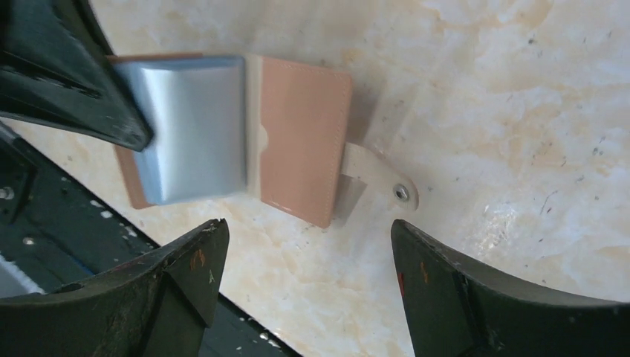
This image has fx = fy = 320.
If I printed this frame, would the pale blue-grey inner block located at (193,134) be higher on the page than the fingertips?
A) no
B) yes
B) yes
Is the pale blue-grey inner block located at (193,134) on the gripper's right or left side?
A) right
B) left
B) left
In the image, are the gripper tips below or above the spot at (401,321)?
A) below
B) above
B) above
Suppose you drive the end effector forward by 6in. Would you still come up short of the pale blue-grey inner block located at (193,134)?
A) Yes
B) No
B) No
